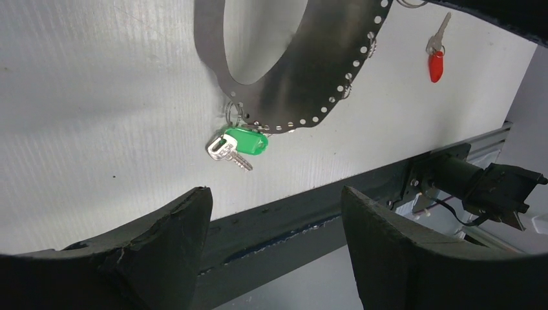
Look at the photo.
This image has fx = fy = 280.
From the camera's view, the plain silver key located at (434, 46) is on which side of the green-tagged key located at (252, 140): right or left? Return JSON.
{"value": "right"}
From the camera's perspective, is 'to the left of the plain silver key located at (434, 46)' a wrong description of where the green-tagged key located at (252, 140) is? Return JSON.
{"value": "no"}
